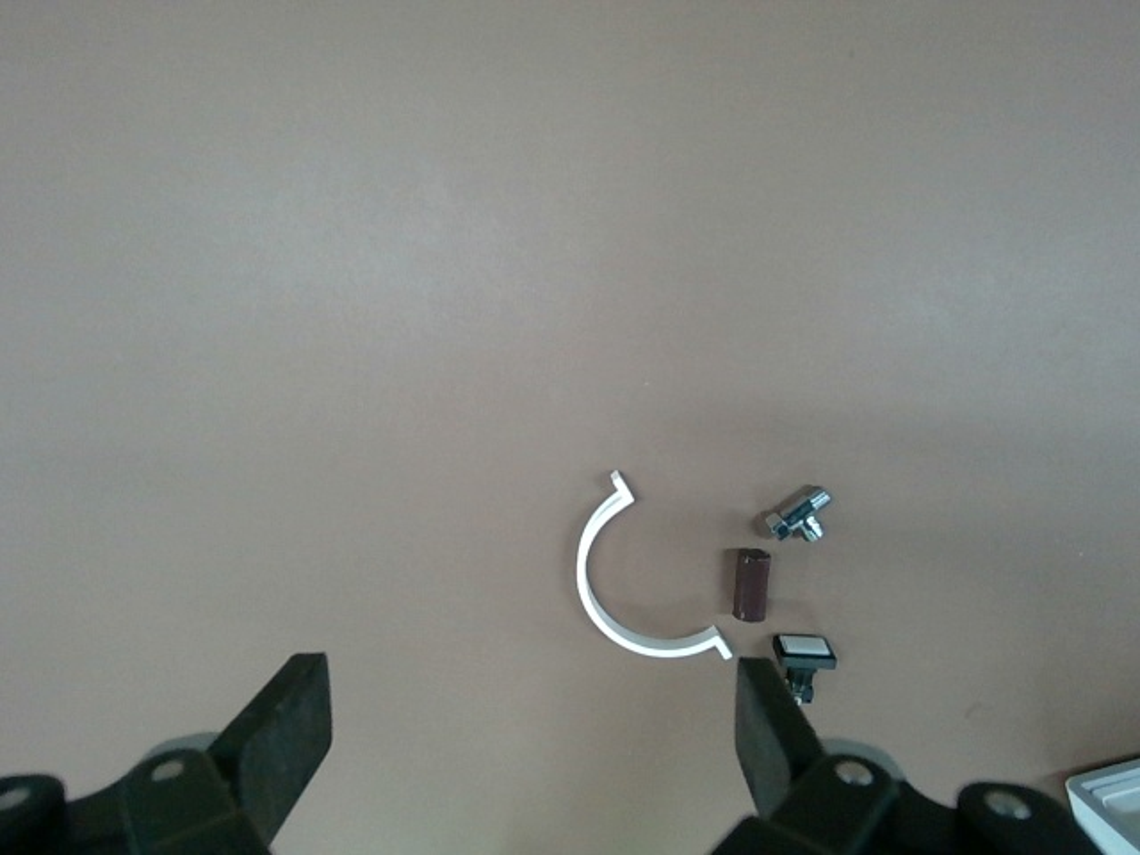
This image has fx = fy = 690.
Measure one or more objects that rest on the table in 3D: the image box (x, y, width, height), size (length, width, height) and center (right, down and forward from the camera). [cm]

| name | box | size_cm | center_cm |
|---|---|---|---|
| silver metal fitting | [764, 484, 68, 58] | [5.0, 4.6, 2.1] | [20.3, 7.6, 61.6] |
| dark brown cylinder | [732, 549, 39, 73] | [6.3, 2.9, 2.6] | [16.2, 14.1, 62.4] |
| white curved plastic part | [577, 470, 157, 191] | [19.6, 9.1, 2.1] | [5.7, 14.6, 63.1] |

